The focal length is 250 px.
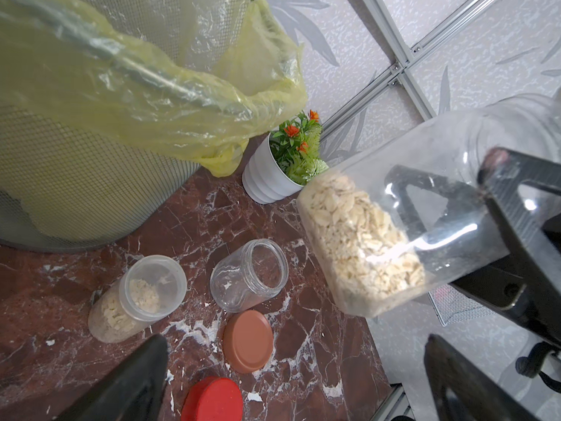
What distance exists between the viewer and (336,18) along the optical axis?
0.54m

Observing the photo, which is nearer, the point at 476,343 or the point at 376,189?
the point at 376,189

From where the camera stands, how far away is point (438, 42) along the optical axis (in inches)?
24.71

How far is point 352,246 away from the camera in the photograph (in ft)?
0.32

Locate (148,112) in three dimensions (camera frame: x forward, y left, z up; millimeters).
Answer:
(128, 63, 45)

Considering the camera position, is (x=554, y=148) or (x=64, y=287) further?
(x=64, y=287)

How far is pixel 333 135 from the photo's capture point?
0.85 metres

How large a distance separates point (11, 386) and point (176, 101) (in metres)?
0.29

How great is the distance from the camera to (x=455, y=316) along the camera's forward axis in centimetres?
51.1

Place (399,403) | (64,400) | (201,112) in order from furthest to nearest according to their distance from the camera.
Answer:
1. (399,403)
2. (64,400)
3. (201,112)

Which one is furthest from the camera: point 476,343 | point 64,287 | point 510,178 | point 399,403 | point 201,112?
point 399,403

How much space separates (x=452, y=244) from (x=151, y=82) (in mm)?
150

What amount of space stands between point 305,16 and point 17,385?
2.173 ft

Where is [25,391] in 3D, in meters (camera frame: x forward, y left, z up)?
(0.248, 0.228, -0.153)

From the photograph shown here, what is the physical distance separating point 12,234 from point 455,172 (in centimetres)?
36.5

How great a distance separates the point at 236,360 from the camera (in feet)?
1.24

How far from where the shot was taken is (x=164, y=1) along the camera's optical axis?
0.29 m

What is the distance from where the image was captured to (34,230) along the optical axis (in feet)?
0.83

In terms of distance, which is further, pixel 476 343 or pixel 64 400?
pixel 476 343

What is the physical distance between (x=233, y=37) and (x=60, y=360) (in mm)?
365

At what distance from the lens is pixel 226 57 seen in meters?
0.30

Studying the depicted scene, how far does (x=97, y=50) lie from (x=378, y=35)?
0.68 meters

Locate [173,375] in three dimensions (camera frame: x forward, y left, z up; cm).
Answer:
(33.1, 13.2, -19.3)
